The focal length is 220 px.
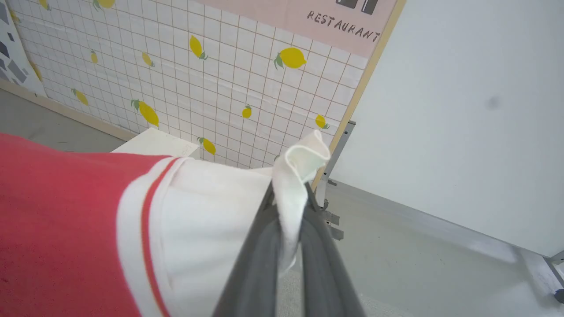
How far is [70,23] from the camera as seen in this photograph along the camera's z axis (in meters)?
0.699

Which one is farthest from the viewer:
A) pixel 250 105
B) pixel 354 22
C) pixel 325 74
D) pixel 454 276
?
pixel 454 276

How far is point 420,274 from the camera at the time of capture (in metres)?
0.828

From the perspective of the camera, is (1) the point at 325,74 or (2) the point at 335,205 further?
(2) the point at 335,205

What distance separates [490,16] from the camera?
54.7 cm

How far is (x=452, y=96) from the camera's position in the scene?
0.685 meters

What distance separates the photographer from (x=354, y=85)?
0.584m

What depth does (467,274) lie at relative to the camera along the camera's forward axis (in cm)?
86.8

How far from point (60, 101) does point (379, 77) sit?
4.434ft

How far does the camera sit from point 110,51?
0.721 metres

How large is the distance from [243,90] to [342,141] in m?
0.433

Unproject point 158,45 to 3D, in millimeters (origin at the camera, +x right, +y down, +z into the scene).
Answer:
(-385, -345, 665)

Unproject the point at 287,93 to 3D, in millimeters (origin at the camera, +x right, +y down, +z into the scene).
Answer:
(16, -188, 645)

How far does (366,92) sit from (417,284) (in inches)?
28.93

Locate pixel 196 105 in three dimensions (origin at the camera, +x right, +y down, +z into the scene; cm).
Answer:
(-29.8, -17.9, 75.5)

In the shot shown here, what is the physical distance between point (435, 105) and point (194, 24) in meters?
0.789

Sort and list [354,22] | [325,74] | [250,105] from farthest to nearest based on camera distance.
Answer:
1. [250,105]
2. [325,74]
3. [354,22]

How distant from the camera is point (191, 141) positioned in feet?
2.824

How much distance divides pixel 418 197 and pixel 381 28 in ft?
2.457

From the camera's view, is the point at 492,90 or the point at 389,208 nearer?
the point at 492,90

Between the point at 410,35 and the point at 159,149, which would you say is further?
the point at 159,149

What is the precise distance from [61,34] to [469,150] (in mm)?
1530

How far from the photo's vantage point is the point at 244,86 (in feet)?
2.195
